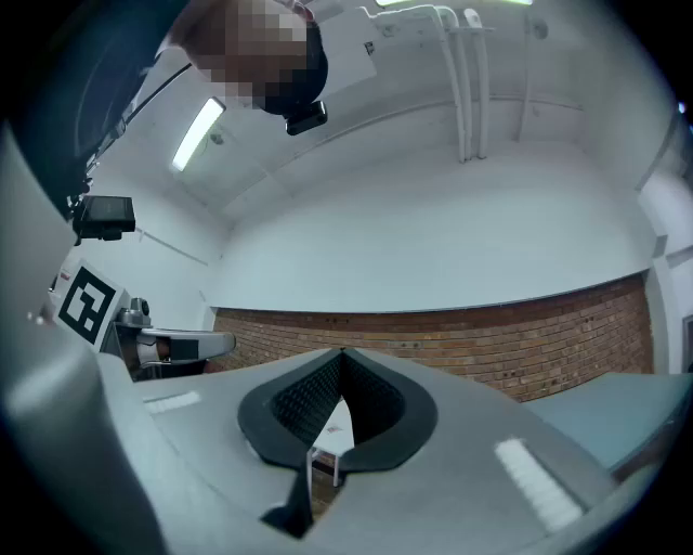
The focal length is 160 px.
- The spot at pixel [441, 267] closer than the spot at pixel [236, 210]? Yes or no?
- yes
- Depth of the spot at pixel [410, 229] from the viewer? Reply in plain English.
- The spot at pixel [410, 229] appears at a camera distance of 115.4 cm.
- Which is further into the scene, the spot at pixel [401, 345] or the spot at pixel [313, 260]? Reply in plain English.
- Of the spot at pixel [401, 345] and the spot at pixel [313, 260], the one farther from the camera is the spot at pixel [313, 260].
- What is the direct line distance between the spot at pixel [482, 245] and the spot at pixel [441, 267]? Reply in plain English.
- The straight-line distance between the spot at pixel [482, 245] and the spot at pixel [441, 267] is 32.8 cm.
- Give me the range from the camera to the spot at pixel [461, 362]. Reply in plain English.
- The range from the camera to the spot at pixel [461, 362] is 82.5 cm.
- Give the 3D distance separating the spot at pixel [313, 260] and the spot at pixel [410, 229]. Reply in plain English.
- The vector from the spot at pixel [313, 260] to the spot at pixel [410, 229] has a length of 87.6 cm.
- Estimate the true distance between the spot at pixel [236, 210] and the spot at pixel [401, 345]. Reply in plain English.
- Measured point to point, the spot at pixel [236, 210] and the spot at pixel [401, 345] are 321.4 cm apart.
